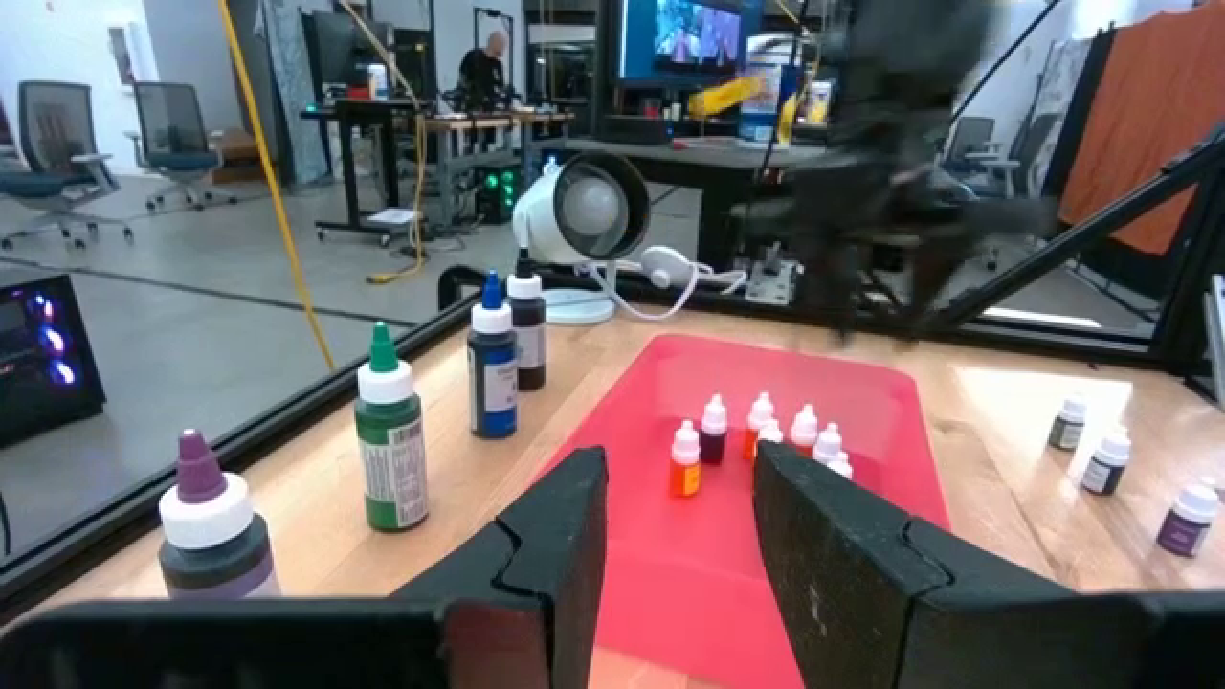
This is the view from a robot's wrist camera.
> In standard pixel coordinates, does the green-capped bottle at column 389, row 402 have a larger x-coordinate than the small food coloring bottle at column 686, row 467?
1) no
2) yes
1
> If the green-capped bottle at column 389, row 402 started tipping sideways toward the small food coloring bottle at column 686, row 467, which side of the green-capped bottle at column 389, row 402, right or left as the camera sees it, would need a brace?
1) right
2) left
1
